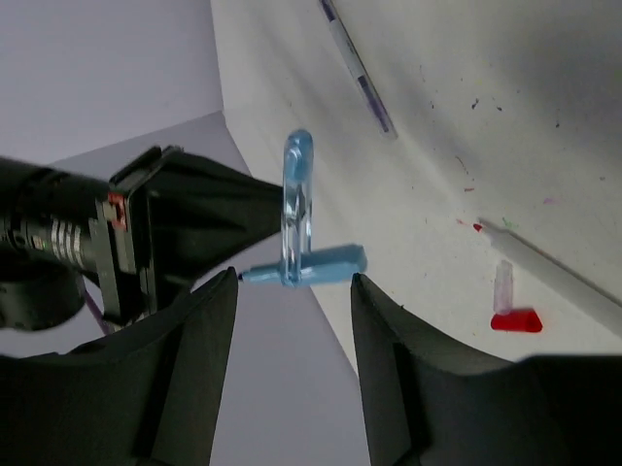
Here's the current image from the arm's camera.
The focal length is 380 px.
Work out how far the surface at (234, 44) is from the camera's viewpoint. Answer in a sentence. The surface at (234, 44) sits 0.536 m from the camera.
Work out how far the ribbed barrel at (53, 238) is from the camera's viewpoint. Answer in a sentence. The ribbed barrel at (53, 238) sits 0.212 m from the camera.
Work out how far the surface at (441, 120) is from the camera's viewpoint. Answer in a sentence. The surface at (441, 120) sits 0.229 m from the camera.
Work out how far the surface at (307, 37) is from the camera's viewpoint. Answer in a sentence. The surface at (307, 37) sits 0.338 m from the camera.
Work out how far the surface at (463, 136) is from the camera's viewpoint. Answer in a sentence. The surface at (463, 136) sits 0.219 m from the camera.
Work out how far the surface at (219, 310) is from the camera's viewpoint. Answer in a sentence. The surface at (219, 310) sits 0.118 m from the camera.
